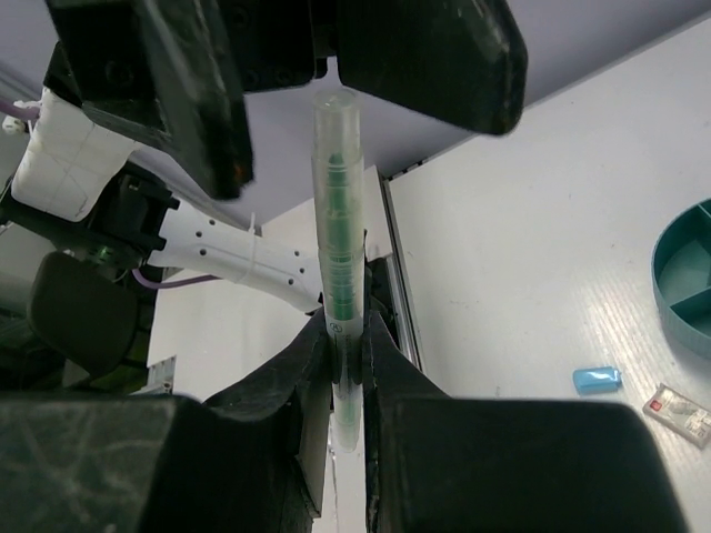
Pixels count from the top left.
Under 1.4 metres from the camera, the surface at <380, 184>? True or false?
True
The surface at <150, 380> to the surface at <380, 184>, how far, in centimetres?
About 60.8 centimetres
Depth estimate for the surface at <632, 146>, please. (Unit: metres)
About 0.550 metres
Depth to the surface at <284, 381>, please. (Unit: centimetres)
About 8.5 centimetres
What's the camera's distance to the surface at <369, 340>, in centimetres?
About 11.0 centimetres
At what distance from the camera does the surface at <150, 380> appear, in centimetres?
About 88.0 centimetres
